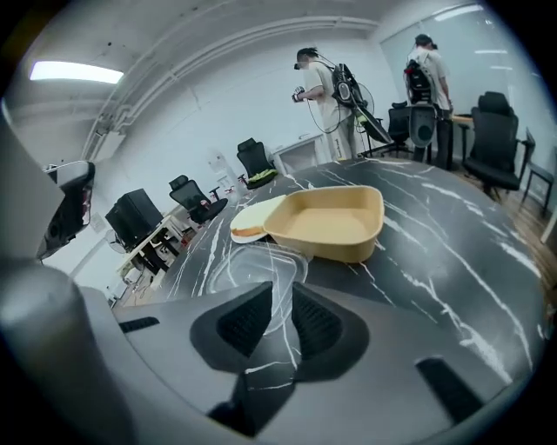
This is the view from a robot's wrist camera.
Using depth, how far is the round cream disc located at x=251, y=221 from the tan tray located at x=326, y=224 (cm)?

About 14.4 cm, straight-line.

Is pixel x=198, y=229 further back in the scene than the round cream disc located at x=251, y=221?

yes

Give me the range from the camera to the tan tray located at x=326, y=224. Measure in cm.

It's roughly 20.8 cm from the lens.

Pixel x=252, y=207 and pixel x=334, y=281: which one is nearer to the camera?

Pixel x=334, y=281, it seems.

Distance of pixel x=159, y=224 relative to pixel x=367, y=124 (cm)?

Estimated: 225.4 cm.

